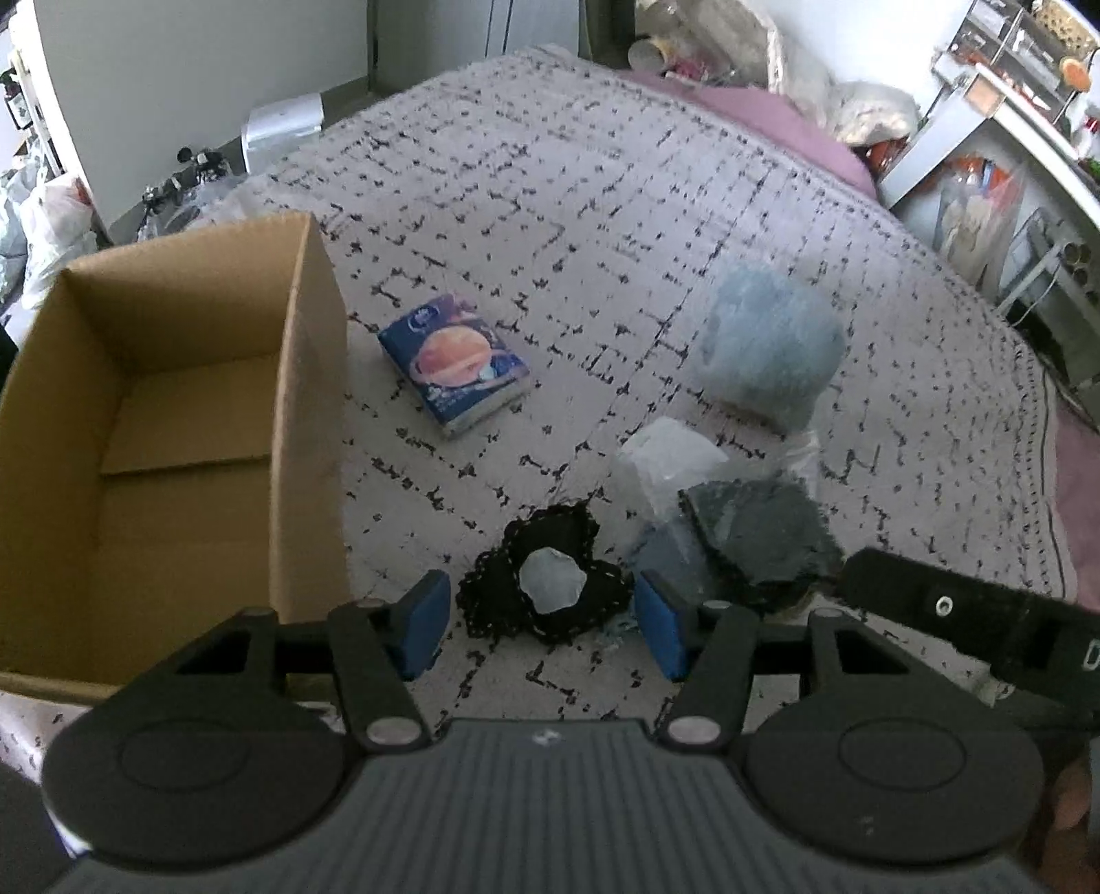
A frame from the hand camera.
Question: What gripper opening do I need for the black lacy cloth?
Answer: 2.3 inches

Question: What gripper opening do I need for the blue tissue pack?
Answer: 2.0 inches

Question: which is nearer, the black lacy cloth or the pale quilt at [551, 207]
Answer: The black lacy cloth

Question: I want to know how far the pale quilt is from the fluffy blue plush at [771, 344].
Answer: 8.1 inches

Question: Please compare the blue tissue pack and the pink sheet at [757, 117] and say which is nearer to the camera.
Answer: The blue tissue pack

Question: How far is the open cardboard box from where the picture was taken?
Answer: 8.5 inches

